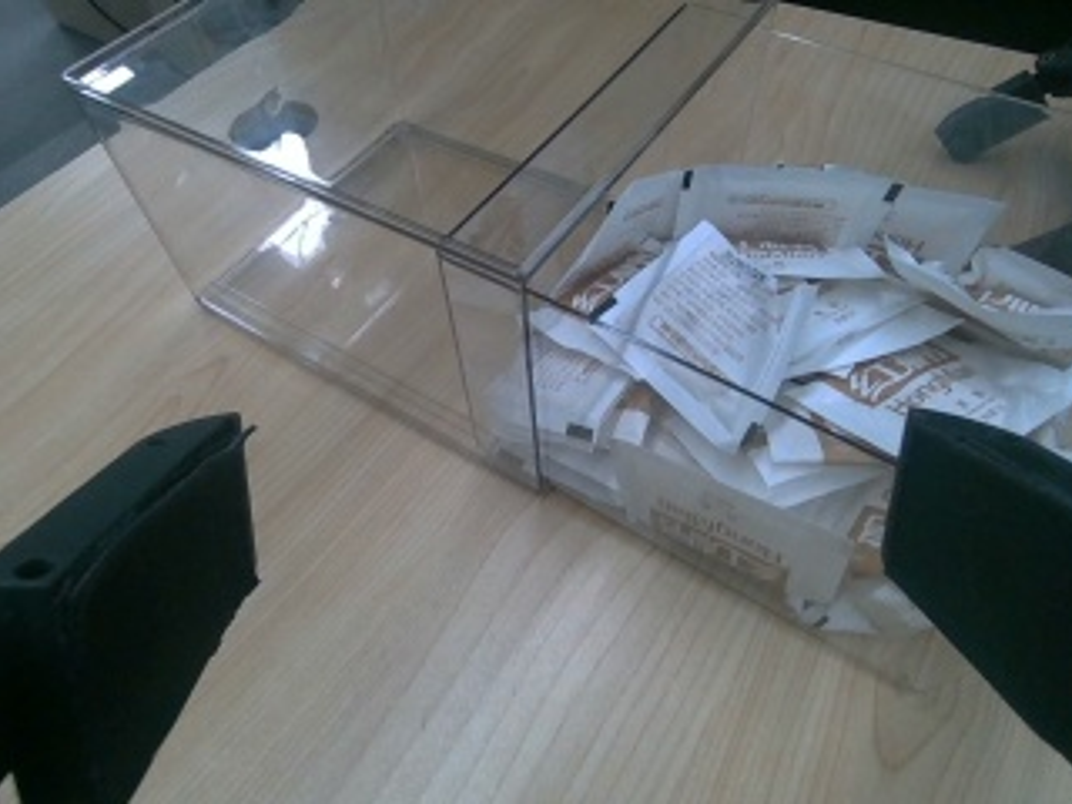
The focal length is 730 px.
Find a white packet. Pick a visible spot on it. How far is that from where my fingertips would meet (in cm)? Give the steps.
Where the fingertips would meet: pixel (554, 450), depth ≈ 11.4 cm
White packet: pixel (959, 376), depth ≈ 20.6 cm
Forward = object depth − fingertip depth = 20.6 − 11.4 = 9.2 cm
Right of the fingertips ≈ 12.3 cm
Down from the fingertips ≈ -1.5 cm
Distance = √(forward² + right² + down²) = √(9.2² + 12.3² + (-1.5)²) = 15.4 cm
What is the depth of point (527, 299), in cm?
17.8
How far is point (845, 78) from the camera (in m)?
0.24
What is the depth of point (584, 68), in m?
0.41
